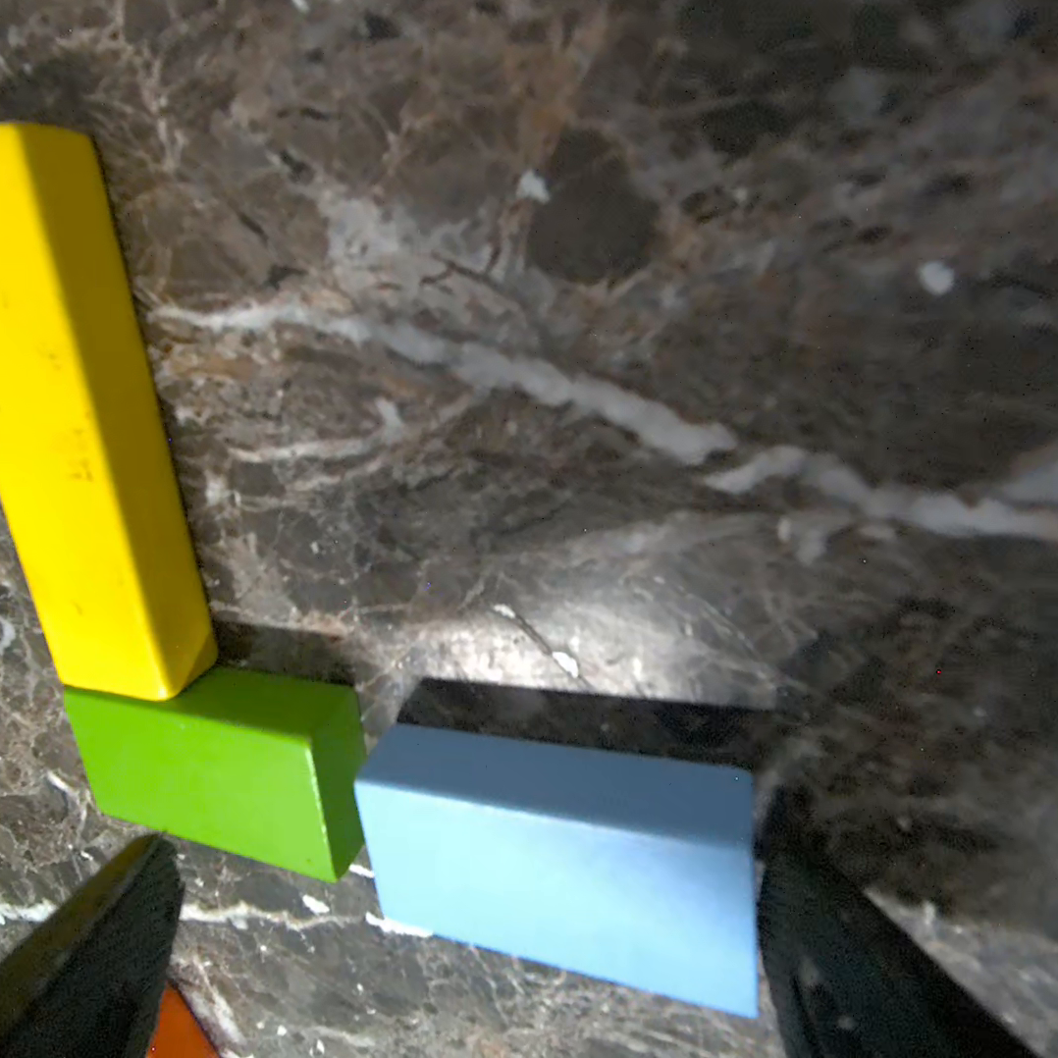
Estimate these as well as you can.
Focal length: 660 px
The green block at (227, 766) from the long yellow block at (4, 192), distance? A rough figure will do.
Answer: 91 mm.
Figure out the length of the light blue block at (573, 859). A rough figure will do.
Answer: 58 mm.
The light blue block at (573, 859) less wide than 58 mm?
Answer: Yep.
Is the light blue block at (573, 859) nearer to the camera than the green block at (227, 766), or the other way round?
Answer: The light blue block.
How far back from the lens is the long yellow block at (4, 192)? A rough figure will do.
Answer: 96 mm.
